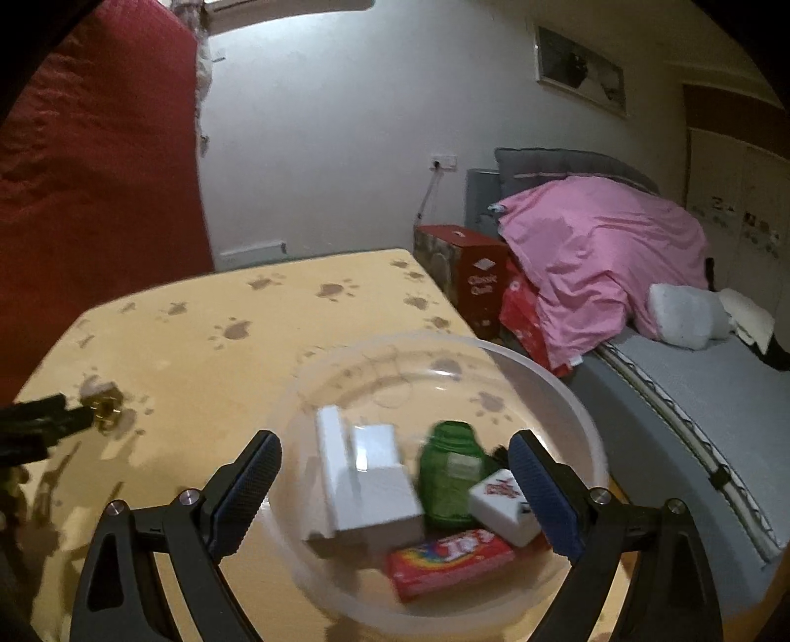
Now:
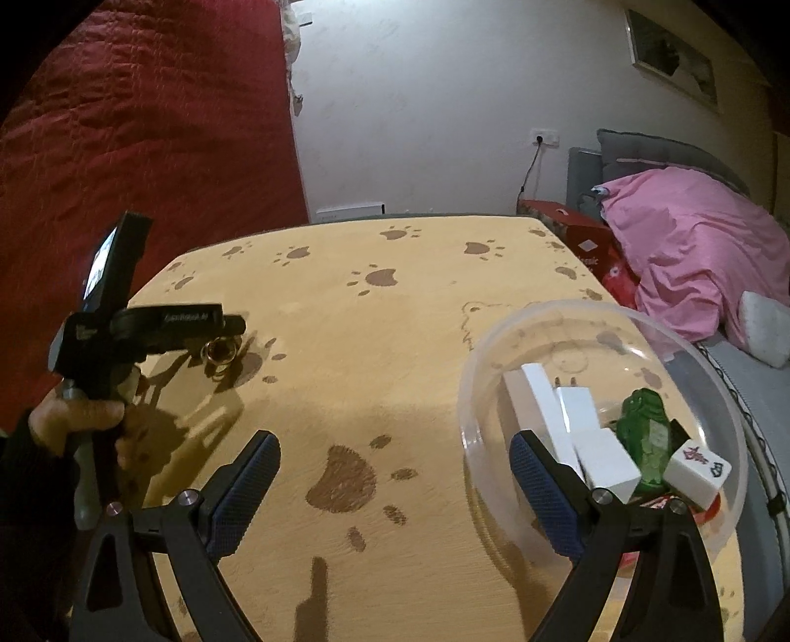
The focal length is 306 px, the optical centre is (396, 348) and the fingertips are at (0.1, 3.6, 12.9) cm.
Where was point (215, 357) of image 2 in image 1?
[104, 414]
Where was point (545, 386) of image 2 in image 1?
[335, 428]
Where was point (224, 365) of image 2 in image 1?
[110, 421]
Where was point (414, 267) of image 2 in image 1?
[268, 316]
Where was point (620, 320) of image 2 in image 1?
[460, 346]
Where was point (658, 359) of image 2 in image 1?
[506, 379]
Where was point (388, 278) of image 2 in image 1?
[242, 330]
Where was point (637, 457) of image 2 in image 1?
[426, 493]
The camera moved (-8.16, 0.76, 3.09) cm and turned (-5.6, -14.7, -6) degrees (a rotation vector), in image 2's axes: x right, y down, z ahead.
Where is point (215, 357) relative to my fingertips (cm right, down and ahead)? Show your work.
In image 1: (104, 414)
Lens distortion: too large to triangulate
Depth ≈ 24.4 cm
Right of the camera ≈ -16.5 cm
Down from the camera ≈ 0.8 cm
From the fingertips = (right, down, depth) − fingertips = (-16.5, 0.8, 24.4) − (0.1, 3.6, 12.9) = (-16.6, -2.8, 11.5) cm
Between the fingers? no
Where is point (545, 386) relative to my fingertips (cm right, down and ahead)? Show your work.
In image 1: (335, 428)
Lens distortion: too large to triangulate
Depth ≈ 16.7 cm
Right of the camera ≈ 8.9 cm
Down from the camera ≈ 2.3 cm
From the fingertips = (right, down, depth) − fingertips = (8.9, 2.3, 16.7) − (0.1, 3.6, 12.9) = (8.8, -1.3, 3.8) cm
Between the fingers? no
